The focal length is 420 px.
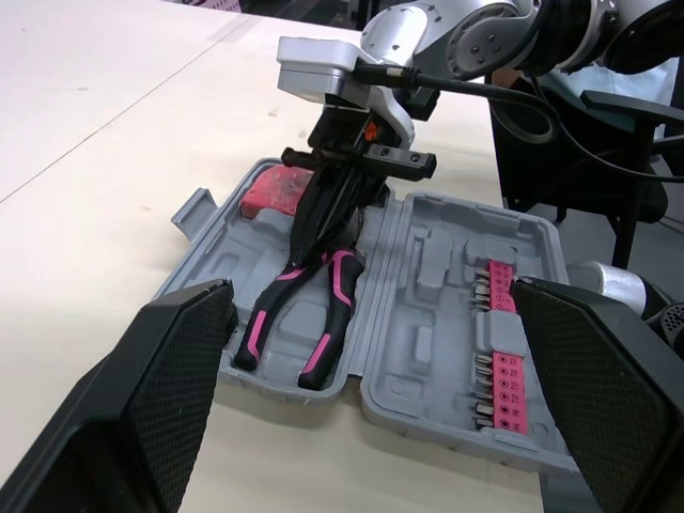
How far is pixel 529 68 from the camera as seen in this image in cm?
31.4

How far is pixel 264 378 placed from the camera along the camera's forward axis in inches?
8.72

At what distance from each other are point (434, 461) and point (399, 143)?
0.613 feet

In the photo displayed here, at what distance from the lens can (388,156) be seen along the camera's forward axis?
9.70 inches

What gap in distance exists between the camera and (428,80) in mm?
211

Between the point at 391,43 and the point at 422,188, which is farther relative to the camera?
the point at 422,188

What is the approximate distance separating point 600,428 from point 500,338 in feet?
0.578

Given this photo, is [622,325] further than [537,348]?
No

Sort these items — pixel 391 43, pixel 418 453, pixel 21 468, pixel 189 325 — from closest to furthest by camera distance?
pixel 21 468 → pixel 189 325 → pixel 418 453 → pixel 391 43

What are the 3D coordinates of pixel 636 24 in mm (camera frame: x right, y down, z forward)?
(199, -155, 281)

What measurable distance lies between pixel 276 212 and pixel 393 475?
0.616 ft

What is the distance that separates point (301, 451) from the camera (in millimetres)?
205

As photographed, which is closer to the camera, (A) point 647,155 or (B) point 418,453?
(B) point 418,453

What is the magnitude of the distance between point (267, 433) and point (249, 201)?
0.168m

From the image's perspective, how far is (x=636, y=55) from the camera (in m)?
0.296

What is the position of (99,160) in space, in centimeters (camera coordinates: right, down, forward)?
(-21.3, -8.4, 37.3)

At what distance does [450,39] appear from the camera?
0.903 feet

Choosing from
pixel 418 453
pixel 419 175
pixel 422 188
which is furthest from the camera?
pixel 422 188

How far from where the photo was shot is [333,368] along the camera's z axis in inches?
8.98

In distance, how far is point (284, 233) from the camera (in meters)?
0.295

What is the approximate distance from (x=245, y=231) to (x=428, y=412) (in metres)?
0.172

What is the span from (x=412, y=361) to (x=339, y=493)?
0.250ft

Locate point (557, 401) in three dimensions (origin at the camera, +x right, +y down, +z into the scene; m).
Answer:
(0.043, 0.029, 0.083)
